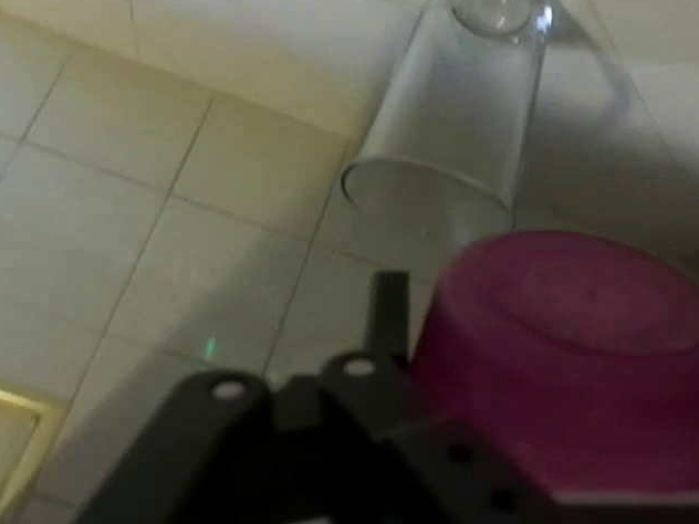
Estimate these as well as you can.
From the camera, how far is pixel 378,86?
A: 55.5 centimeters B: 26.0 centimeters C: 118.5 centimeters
A

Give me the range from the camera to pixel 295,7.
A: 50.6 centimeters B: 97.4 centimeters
A

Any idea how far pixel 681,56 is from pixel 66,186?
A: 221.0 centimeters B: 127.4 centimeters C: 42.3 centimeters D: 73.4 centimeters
C

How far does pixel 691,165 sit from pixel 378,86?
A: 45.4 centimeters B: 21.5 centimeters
B

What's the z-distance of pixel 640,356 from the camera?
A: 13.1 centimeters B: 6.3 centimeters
A

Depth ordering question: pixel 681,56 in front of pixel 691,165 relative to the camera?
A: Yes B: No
A

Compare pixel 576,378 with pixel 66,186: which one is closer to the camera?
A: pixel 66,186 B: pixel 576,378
B

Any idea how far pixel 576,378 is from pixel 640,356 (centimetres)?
1.2 centimeters

